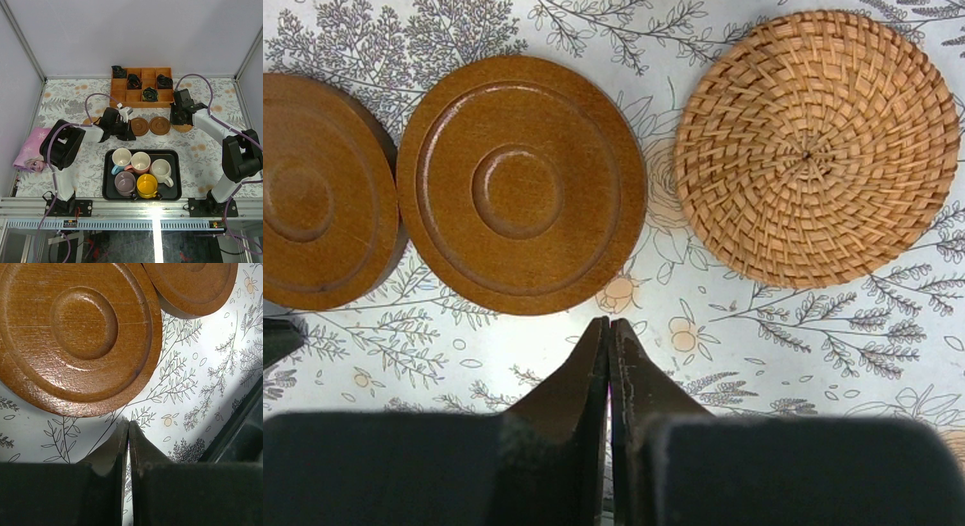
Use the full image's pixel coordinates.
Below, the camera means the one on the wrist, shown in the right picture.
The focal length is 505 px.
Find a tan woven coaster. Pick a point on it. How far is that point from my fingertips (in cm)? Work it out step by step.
Where the fingertips would meet: at (610, 329), depth ≈ 14.9 cm
Tan woven coaster: at (819, 145), depth ≈ 19.4 cm
Forward = object depth - fingertip depth = 19.4 - 14.9 = 4.5 cm
Right of the fingertips ≈ 8.1 cm
Down from the fingertips ≈ -6.5 cm
Straight-line distance = sqrt(forward^2 + right^2 + down^2) = sqrt(4.5^2 + 8.1^2 + (-6.5)^2) = 11.3 cm
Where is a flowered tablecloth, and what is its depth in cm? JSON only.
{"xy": [917, 377], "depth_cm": 21.8}
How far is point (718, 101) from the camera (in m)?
0.196
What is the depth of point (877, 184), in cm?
19.5
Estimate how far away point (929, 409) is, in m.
0.221
